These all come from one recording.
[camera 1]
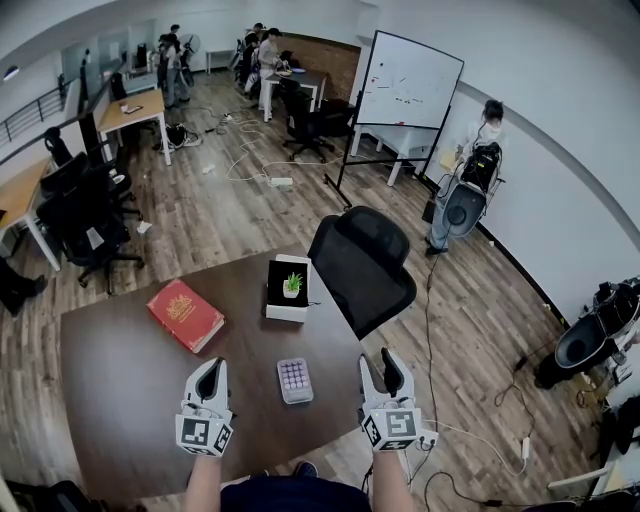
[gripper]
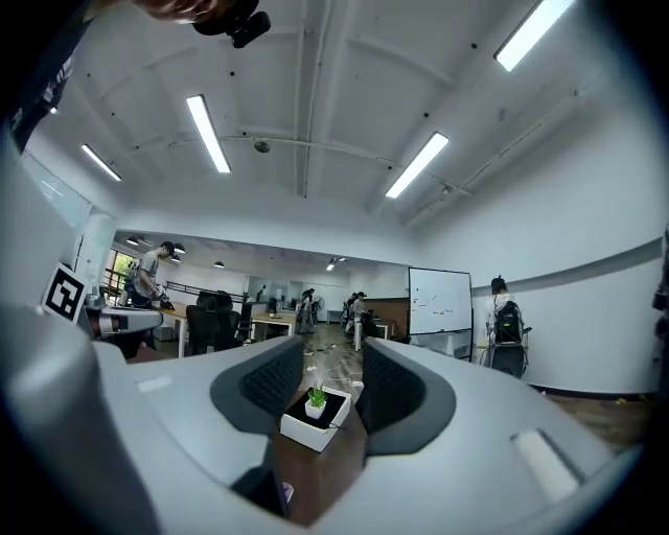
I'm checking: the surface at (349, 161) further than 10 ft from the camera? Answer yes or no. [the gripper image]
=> No
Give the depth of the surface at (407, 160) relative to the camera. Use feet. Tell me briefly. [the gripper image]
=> The camera is 6.7 ft from the surface at (407, 160).
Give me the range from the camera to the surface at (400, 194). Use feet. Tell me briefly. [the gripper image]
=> 9.5 ft or so.
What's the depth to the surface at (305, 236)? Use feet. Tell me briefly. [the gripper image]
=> Somewhere near 10.1 ft.
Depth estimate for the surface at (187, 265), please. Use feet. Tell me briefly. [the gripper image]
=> It's roughly 14.3 ft from the lens.
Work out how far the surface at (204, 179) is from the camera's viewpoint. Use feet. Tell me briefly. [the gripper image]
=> 9.2 ft, roughly.
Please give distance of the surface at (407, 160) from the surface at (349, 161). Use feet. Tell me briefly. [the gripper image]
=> approx 3.0 ft
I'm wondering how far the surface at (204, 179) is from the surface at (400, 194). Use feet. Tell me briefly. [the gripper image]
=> I'd say 14.5 ft.
